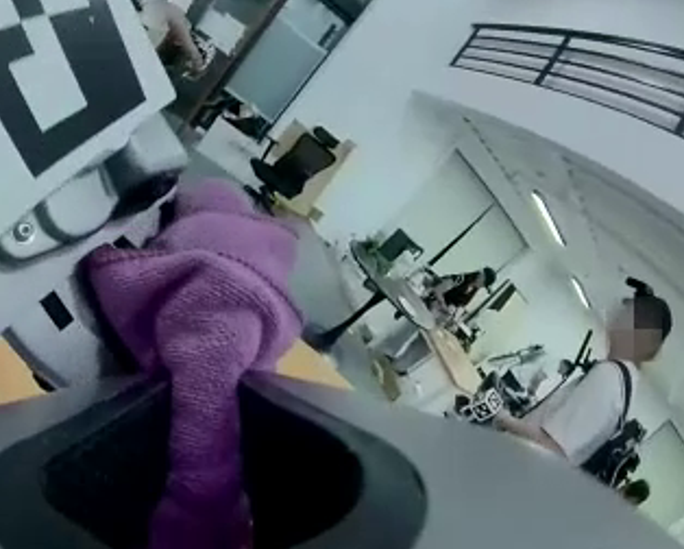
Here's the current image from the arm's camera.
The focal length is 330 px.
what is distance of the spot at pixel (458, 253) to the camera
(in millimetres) 6278
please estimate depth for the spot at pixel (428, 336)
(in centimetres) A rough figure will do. 315
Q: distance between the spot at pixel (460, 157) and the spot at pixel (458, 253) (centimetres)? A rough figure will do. 181
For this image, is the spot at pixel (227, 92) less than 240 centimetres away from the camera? nope
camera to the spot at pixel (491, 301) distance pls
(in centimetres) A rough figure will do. 676
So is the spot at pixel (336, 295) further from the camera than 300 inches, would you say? nope
